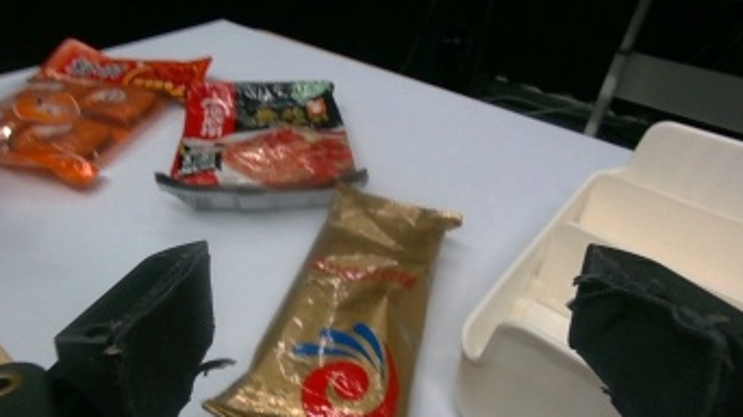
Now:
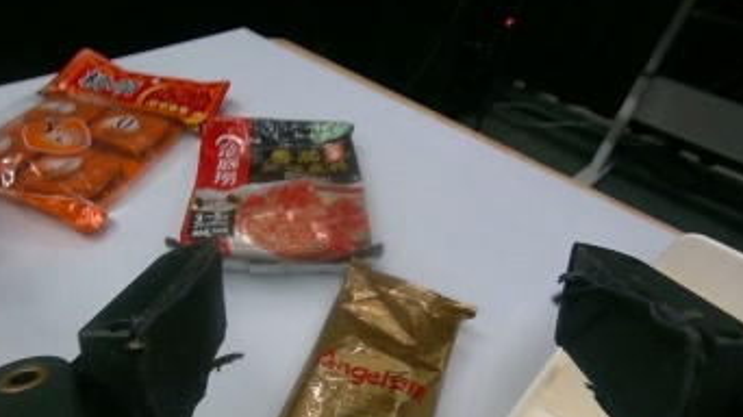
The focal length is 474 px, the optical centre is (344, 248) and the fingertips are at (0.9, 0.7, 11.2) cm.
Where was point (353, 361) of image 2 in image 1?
[343, 263]
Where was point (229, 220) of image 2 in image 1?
[216, 159]
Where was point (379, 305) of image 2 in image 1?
[366, 221]
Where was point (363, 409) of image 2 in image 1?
[356, 299]
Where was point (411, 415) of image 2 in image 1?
[403, 301]
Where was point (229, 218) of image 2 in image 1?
[216, 157]
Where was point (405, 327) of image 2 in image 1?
[393, 237]
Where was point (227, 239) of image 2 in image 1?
[215, 173]
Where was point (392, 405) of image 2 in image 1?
[383, 292]
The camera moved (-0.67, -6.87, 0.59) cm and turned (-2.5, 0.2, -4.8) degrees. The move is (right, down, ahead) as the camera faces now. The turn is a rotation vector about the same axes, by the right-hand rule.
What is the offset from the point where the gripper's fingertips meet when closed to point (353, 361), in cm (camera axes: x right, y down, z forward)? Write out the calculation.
Match in image 1: (343, 263)
Lens distortion: small
With the camera's turn undone = (343, 263) rotated by (2.5, -0.2, 4.8) degrees = (341, 242)
Shift in y = 242 - 361 = -119 px
Pixels from centre = 242 - 248 = -6 px
Depth = (focal length × move down - pixels from centre × move ahead) / shift = (474 × (-6.87) - (-6) × 0.59) / (-119) = (-3256.38 - (-3.54)) / (-119) = -3252.84 / (-119) = 27.3 cm
Right of the camera = (x - centre x) × depth / focal length = (353 - 344) × 27.3 / 474 = 0.5 cm
Down from the camera = (y - centre y) × depth / focal length = (361 - 248) × 27.3 / 474 = 6.5 cm
Offset = (right, down, depth) - fingertips = (0.5, 6.5, 27.3) - (0.9, 0.7, 11.2) = (-0.4, 5.8, 16.1) cm
Between the fingers? no
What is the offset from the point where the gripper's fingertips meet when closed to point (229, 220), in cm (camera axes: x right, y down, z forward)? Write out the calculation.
Match in image 1: (216, 159)
Lens distortion: small
With the camera's turn undone = (216, 159) rotated by (2.5, -0.2, 4.8) degrees = (222, 127)
Shift in y = 127 - 220 = -93 px
Pixels from centre = 127 - 248 = -121 px
Depth = (focal length × move down - pixels from centre × move ahead) / shift = (474 × (-6.87) - (-121) × 0.59) / (-93) = (-3256.38 - (-71.39)) / (-93) = -3184.99 / (-93) = 34.2 cm
Right of the camera = (x - centre x) × depth / focal length = (229 - 344) × 34.2 / 474 = -8.3 cm
Down from the camera = (y - centre y) × depth / focal length = (220 - 248) × 34.2 / 474 = -2.0 cm
Offset = (right, down, depth) - fingertips = (-8.3, -2.0, 34.2) - (0.9, 0.7, 11.2) = (-9.2, -2.7, 23.0) cm
Between the fingers? no
